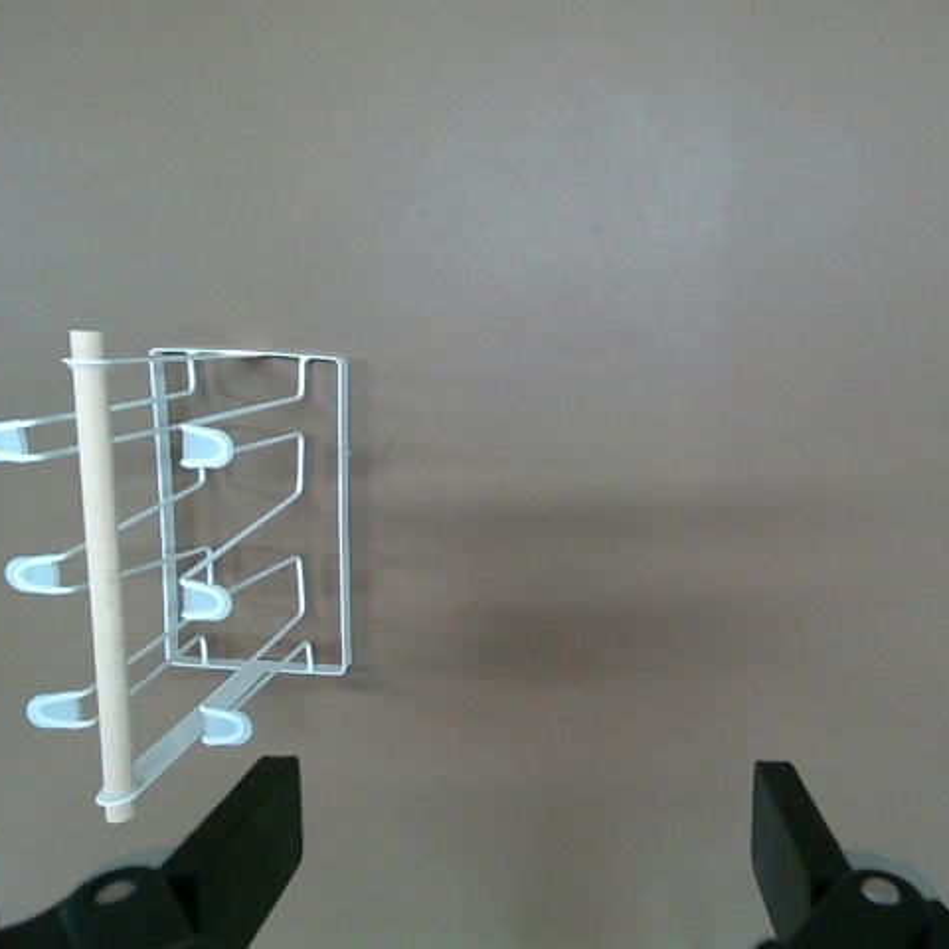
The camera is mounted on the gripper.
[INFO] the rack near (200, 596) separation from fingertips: 28.3 centimeters.
